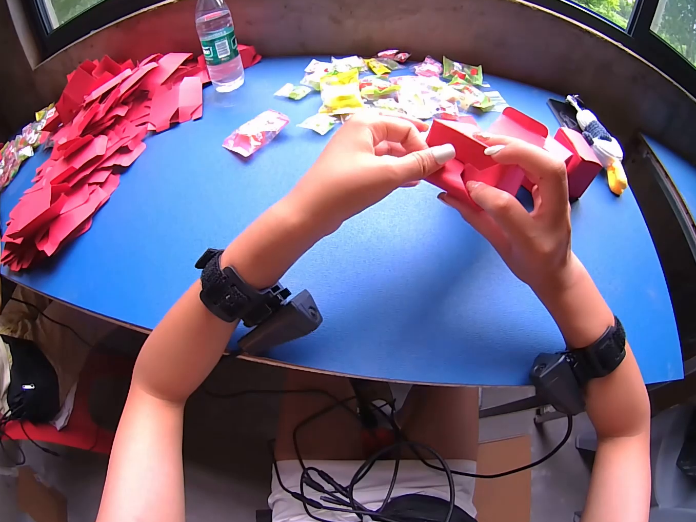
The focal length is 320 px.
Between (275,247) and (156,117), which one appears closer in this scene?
(275,247)

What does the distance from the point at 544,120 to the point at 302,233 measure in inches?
20.67

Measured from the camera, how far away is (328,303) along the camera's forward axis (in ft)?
0.961

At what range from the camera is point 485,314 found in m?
0.285

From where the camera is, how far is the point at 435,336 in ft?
0.903

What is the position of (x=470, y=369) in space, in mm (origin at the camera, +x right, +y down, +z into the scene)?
(111, 98, 259)

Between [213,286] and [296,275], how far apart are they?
0.113m

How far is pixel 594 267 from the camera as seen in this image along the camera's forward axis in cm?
30.7

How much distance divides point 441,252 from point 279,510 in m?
0.517

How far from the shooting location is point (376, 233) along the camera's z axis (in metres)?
0.334

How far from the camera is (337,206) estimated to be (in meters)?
0.196

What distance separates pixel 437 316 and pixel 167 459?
274mm

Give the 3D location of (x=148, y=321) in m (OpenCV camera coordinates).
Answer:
(-0.212, 0.064, 0.285)

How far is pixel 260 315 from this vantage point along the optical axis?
9.25 inches

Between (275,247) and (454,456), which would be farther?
(454,456)

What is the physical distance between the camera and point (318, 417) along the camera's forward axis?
50.3 cm

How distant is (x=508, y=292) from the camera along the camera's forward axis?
0.970 feet

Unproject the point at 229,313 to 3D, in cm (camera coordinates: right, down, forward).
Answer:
(-8.4, 3.8, 21.3)

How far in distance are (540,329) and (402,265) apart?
0.160 m

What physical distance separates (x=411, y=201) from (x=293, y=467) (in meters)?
0.467
